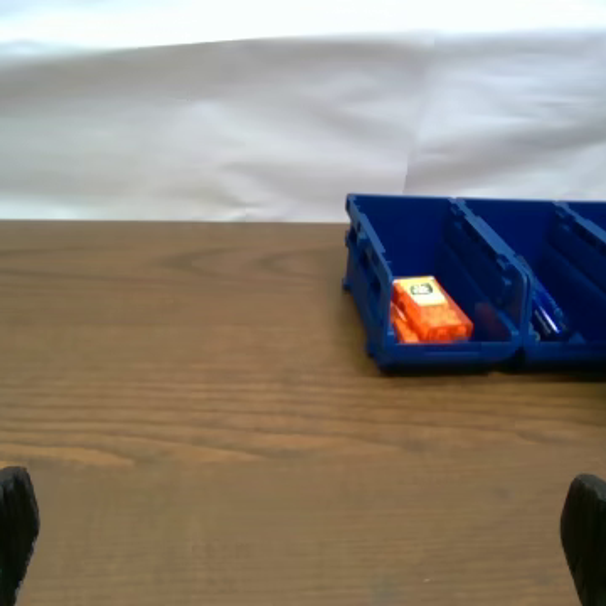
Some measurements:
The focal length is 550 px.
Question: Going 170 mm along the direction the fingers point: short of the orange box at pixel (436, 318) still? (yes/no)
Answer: yes

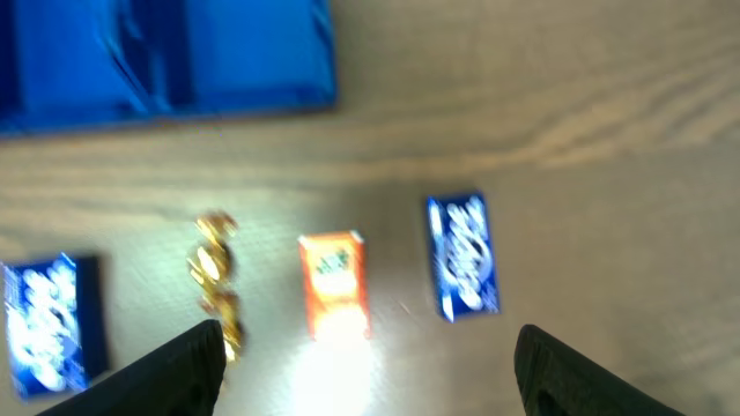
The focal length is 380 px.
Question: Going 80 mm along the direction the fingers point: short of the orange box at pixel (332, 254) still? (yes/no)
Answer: yes

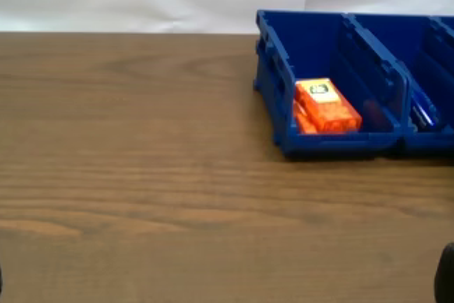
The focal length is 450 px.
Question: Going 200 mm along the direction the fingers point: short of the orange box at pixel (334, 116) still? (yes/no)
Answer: yes

